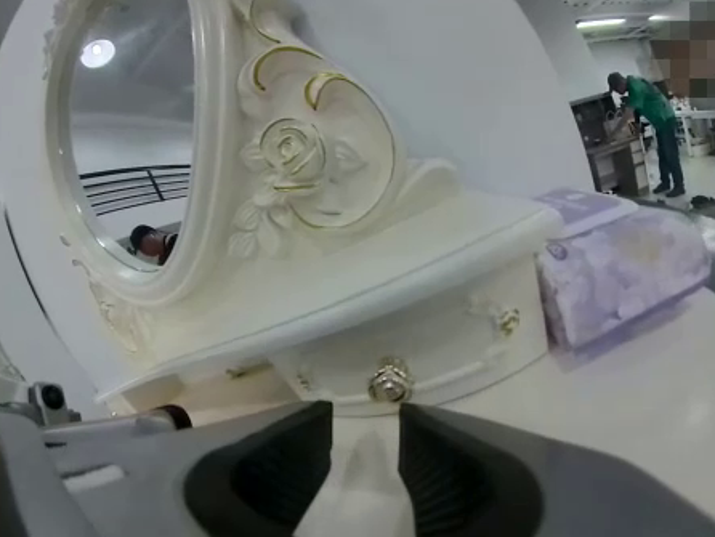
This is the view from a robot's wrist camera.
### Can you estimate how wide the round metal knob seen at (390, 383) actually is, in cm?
2.3 cm.

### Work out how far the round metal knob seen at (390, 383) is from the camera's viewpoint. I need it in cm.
12.5 cm.

